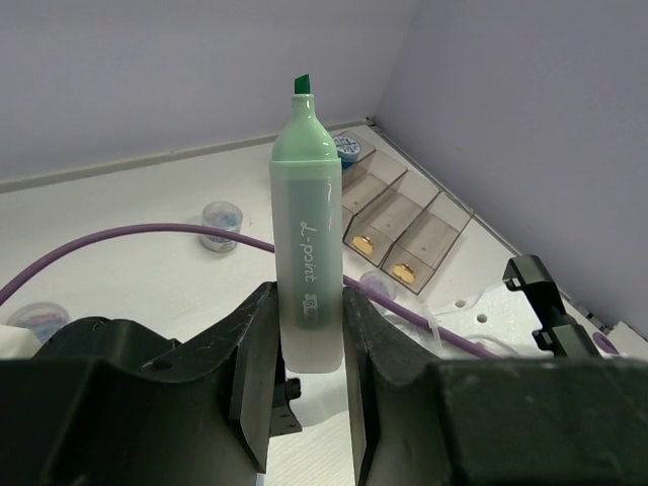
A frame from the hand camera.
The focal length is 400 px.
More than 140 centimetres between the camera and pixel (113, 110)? Nope
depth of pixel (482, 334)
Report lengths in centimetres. 26.8 centimetres
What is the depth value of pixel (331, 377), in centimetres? 26.6 centimetres
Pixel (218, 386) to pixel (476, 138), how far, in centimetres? 89.1 centimetres
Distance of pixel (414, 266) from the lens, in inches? 24.5 inches
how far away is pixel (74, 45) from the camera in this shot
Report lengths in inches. 20.8 inches
